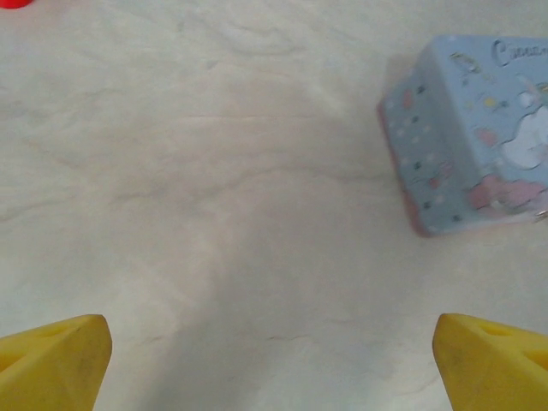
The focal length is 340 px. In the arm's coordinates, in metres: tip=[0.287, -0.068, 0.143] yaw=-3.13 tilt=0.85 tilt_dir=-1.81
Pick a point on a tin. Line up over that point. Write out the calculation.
Tin: pixel (467, 128)
Where the gripper would land: (216, 334)
Gap right in the image ≈ 0.138 m
Gap up in the image ≈ 0.117 m
Image right, in the arm's axes = (cos(yaw), sin(yaw)) = (cos(-3.13), sin(-3.13)) = (-1.000, -0.012)
Image up, in the arm's axes = (-sin(yaw), cos(yaw)) = (0.012, -1.000)
Move = gap right * image right + gap up * image up = 0.138 * (-1.000, -0.012) + 0.117 * (0.012, -1.000) = (-0.137, -0.119) m
Target = tip + move = (0.287, -0.068) + (-0.137, -0.119) = (0.150, -0.187) m
Distance to move = sqrt((-0.137)^2 + (-0.119)^2) = 0.181 m
Lined up already (within 0.02 m)? 0.181 >= 0.02, so no
